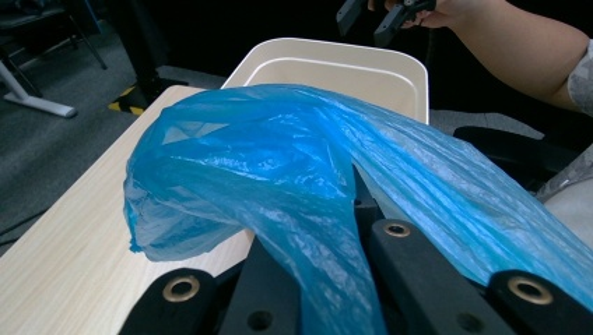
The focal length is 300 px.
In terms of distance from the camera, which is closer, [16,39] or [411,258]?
[411,258]

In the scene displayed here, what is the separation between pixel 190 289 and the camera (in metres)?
0.062

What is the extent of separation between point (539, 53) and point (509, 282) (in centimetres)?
50.2

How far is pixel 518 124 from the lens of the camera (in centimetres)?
153.0

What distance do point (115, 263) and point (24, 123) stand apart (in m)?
1.768

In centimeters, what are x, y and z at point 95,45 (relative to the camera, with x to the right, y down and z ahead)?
(-152.7, -93.4, 229.5)

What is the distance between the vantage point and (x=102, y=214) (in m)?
0.530

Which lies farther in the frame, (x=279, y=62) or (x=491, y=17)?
(x=491, y=17)

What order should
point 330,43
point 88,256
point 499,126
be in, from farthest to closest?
point 499,126 > point 88,256 > point 330,43

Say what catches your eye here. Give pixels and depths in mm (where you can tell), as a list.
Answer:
- bin [329,66]: 323 mm
- bag [280,161]

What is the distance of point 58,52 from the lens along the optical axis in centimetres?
222.4

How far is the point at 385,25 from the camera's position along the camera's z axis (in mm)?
294

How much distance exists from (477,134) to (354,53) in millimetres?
378

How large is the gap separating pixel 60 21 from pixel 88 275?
228.4 cm

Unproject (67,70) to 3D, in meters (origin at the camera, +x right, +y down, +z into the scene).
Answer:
(-1.557, -0.664, 2.052)

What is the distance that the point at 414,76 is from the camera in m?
0.292

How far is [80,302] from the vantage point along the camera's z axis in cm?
43.0

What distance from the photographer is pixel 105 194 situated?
0.560 metres
